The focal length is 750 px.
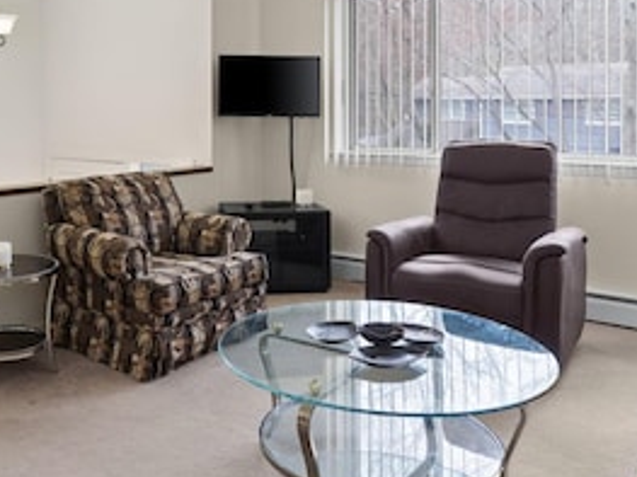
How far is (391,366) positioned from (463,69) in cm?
283

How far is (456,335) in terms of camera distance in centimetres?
286

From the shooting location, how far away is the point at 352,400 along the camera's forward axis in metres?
2.24

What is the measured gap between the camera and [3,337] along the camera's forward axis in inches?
139

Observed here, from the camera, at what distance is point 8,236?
12.1ft

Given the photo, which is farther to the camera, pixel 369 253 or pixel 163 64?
pixel 163 64

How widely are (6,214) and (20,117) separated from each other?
2.51 metres

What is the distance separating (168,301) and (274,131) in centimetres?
244

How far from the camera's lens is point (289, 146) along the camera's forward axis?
18.0 ft

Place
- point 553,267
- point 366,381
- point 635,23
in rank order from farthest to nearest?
point 635,23 → point 553,267 → point 366,381

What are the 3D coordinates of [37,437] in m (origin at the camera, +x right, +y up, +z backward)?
(-1.05, -0.73, -2.78)

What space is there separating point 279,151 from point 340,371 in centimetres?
326

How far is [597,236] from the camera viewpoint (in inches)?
181

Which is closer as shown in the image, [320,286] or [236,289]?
[236,289]

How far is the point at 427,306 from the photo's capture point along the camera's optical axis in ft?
11.3

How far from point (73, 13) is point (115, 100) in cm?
87

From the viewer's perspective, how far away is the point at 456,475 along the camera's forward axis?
8.46 ft

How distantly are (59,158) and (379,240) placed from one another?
3.25 m

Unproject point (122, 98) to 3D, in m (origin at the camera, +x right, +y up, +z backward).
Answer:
(-1.51, 1.07, -5.52)

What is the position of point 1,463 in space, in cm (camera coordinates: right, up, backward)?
(-109, -77, -256)

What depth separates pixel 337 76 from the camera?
5.25m

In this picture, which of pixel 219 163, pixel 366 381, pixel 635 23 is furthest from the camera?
pixel 219 163

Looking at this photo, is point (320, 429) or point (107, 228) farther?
point (107, 228)
